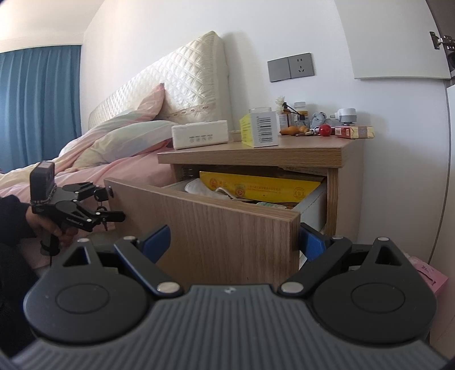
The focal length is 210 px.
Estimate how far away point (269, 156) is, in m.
0.29
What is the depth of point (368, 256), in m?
0.07
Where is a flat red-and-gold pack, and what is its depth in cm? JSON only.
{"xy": [354, 132], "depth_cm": 31.9}
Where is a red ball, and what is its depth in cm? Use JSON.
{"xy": [325, 129], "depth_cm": 44.7}
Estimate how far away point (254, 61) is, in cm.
74.7
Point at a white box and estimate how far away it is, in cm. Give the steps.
Pixel: (200, 133)
Opposite edges: (172, 138), (228, 131)
Apparent span = √((228 − 172)² + (138 − 131)²) = 56 px
Actual span ≈ 13.7 cm
Distance from the camera = focal length × actual span ÷ apparent span = 210 × 13.7 ÷ 56 = 51.4 cm
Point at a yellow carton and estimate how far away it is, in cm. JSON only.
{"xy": [260, 129], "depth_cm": 30.4}
